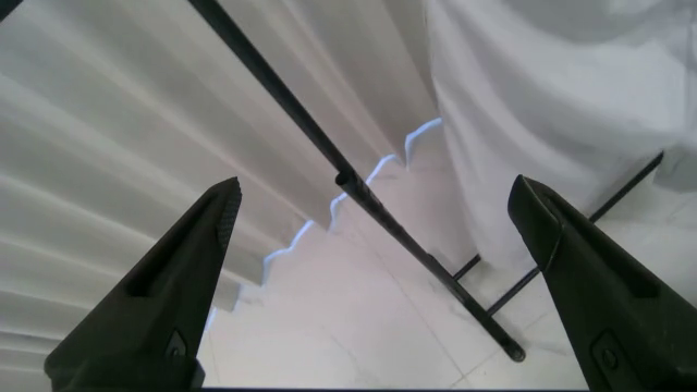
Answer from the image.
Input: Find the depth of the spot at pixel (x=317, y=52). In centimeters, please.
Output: 105.8 centimeters
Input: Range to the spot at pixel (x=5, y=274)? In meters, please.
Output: 1.003 meters
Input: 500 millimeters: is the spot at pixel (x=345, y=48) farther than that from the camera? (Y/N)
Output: Y
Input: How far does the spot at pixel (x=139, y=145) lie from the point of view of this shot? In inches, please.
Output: 38.2 inches
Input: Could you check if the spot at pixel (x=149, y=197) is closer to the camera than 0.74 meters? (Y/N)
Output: N
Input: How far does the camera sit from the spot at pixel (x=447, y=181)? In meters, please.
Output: 1.316 meters
